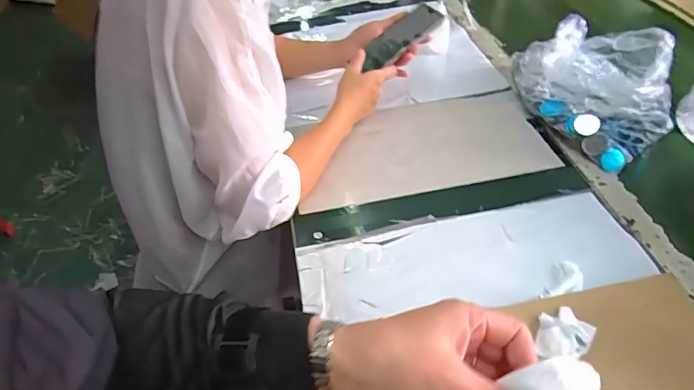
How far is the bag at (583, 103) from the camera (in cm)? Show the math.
Edge pixels: (513, 85), (670, 86)
Physical size: about 23.7 cm
Size in the image = sqrt((670 - 513)^2 + (86 - 85)^2) = 157 px
Focal length: about 470 px
Depth = focal length * physical size / size in the image = 470 * 23.7 / 157 = 70.9 cm
